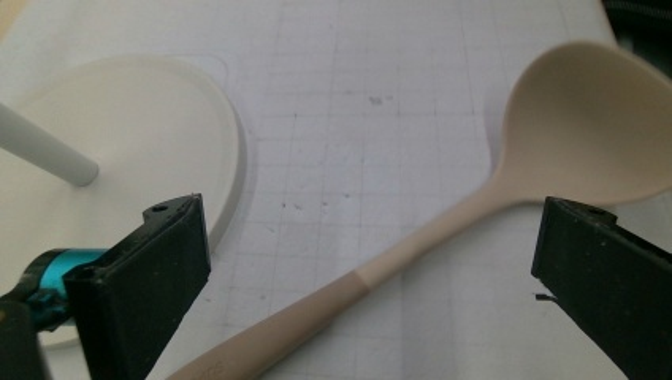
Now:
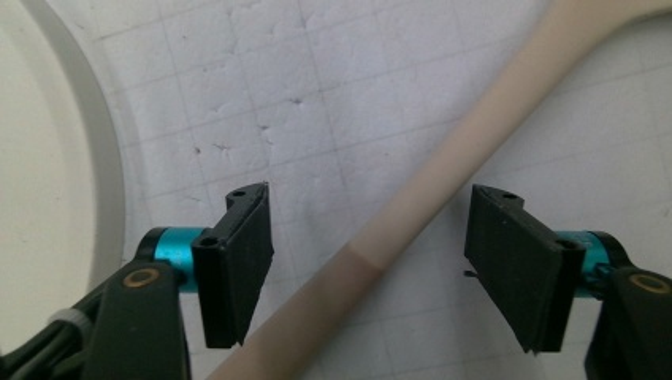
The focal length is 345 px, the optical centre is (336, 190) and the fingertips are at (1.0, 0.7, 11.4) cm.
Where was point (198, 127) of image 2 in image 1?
[289, 193]
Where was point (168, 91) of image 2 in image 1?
[281, 172]
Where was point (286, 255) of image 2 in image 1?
[311, 277]
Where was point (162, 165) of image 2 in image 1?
[261, 207]
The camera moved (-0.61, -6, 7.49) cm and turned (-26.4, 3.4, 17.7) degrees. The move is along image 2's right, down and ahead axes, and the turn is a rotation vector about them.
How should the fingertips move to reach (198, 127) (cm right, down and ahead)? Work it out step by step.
Match in image 1: (289, 193)
Lens distortion: small
Without the rotation = (289, 193) rotated by (26.4, -3.4, -17.7) degrees = (239, 45)
Shift in y = 45 − 127 = -82 px
Pixels from centre = 45 − 190 = -145 px
Depth = (focal length × move down − pixels from centre × move ahead) / shift = (345 × (-6) − (-145) × 7.49) / (-82) = (-2070 − (-1086.05)) / (-82) = -983.95 / (-82) = 12.0 cm
Right of the camera = (x − centre x) × depth / focal length = (198 − 336) × 12.0 / 345 = -4.8 cm
Down from the camera = (y − centre y) × depth / focal length = (127 − 190) × 12.0 / 345 = -2.2 cm
From the fingertips = (right, down, depth) − fingertips = (-4.8, -2.2, 12.0) − (1.0, 0.7, 11.4) = (-5.8, -2.9, 0.6) cm
Between the fingers? no
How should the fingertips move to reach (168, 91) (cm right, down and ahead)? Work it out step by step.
Match in image 1: (281, 172)
Lens distortion: small
Without the rotation = (281, 172) rotated by (26.4, -3.4, -17.7) degrees = (221, 23)
Shift in y = 23 − 91 = -68 px
Pixels from centre = 23 − 190 = -167 px
Depth = (focal length × move down − pixels from centre × move ahead) / shift = (345 × (-6) − (-167) × 7.49) / (-68) = (-2070 − (-1250.83)) / (-68) = -819.17 / (-68) = 12.0 cm
Right of the camera = (x − centre x) × depth / focal length = (168 − 336) × 12.0 / 345 = -5.8 cm
Down from the camera = (y − centre y) × depth / focal length = (91 − 190) × 12.0 / 345 = -3.4 cm
From the fingertips = (right, down, depth) − fingertips = (-5.8, -3.4, 12.0) − (1.0, 0.7, 11.4) = (-6.8, -4.1, 0.6) cm
Between the fingers? no
